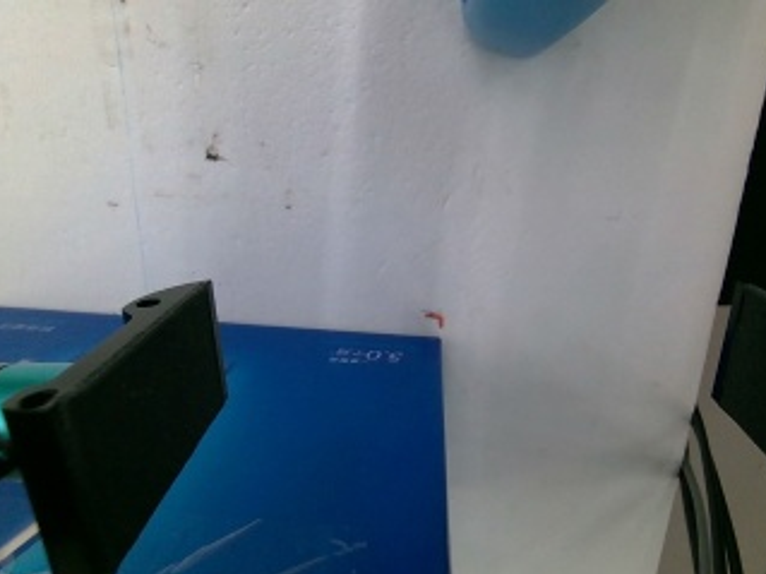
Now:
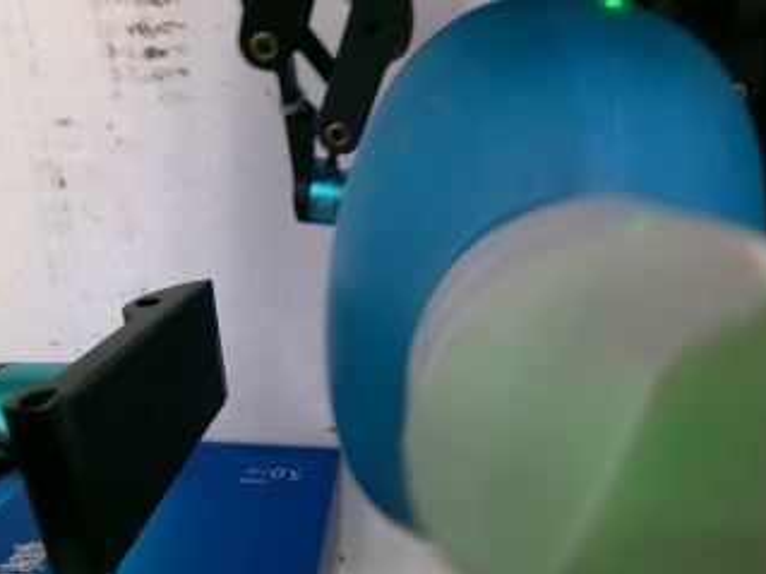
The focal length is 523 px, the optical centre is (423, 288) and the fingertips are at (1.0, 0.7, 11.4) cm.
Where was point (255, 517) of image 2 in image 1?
[352, 398]
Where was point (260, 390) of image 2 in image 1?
[348, 265]
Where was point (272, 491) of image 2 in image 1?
[369, 371]
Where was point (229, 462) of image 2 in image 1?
[313, 343]
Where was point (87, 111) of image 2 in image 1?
out of view
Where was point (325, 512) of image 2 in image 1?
[438, 395]
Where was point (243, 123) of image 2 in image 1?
out of view
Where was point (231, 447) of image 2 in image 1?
[313, 332]
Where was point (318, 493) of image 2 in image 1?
[425, 377]
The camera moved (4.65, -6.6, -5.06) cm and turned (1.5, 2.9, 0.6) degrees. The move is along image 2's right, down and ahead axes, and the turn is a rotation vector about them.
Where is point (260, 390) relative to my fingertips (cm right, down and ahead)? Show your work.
In image 1: (348, 265)
Lens distortion: small
Corrected for the turn = (348, 265) rotated by (-1.5, -2.9, -0.6) degrees = (321, 280)
Parallax in y = 280 - 390 = -110 px
Pixels from centre = 280 - 288 = -8 px
Depth = (focal length * move down - pixels from centre * move ahead) / parallax = (523 * (-6.6) - (-8) * (-5.06)) / (-110) = (-3451.8 - 40.48) / (-110) = -3492.28 / (-110) = 31.7 cm
Right of the camera = (x - centre x) * depth / focal length = (260 - 423) * 31.7 / 523 = -9.9 cm
Down from the camera = (y - centre y) * depth / focal length = (390 - 288) * 31.7 / 523 = 6.2 cm
From the fingertips = (right, down, depth) - fingertips = (-9.9, 6.2, 31.7) - (1.0, 0.7, 11.4) = (-10.9, 5.5, 20.3) cm
Would closing now pinch that exact spot? no
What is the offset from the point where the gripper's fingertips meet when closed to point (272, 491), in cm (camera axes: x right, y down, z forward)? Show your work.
In image 1: (369, 371)
Lens distortion: small
Corrected for the turn = (369, 371) rotated by (-1.5, -2.9, -0.6) degrees = (343, 386)
Parallax in y = 386 - 491 = -105 px
Pixels from centre = 386 - 288 = 98 px
Depth = (focal length * move down - pixels from centre * move ahead) / parallax = (523 * (-6.6) - 98 * (-5.06)) / (-105) = (-3451.8 - (-495.88)) / (-105) = -2955.92 / (-105) = 28.2 cm
Right of the camera = (x - centre x) * depth / focal length = (272 - 423) * 28.2 / 523 = -8.1 cm
Down from the camera = (y - centre y) * depth / focal length = (491 - 288) * 28.2 / 523 = 10.9 cm
From the fingertips = (right, down, depth) - fingertips = (-8.1, 10.9, 28.2) - (1.0, 0.7, 11.4) = (-9.1, 10.2, 16.8) cm
Would closing now pinch that exact spot? no
